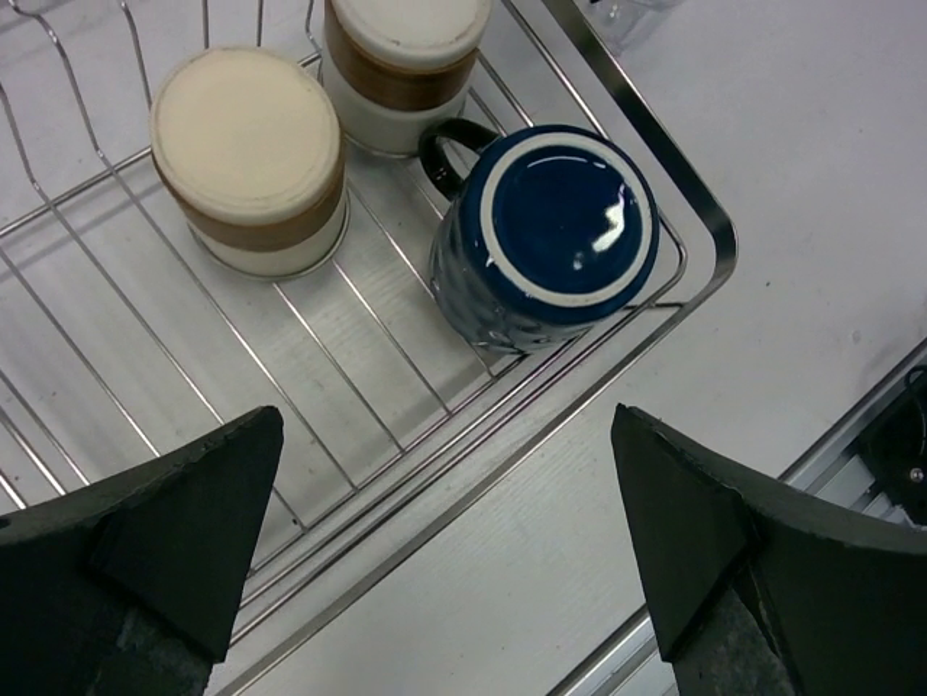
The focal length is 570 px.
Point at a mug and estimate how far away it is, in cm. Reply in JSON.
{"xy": [246, 131], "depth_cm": 19.5}
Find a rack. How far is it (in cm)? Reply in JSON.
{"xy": [136, 344], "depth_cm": 28.1}
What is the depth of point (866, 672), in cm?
6.0
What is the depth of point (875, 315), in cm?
38.5
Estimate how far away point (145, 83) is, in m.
0.293
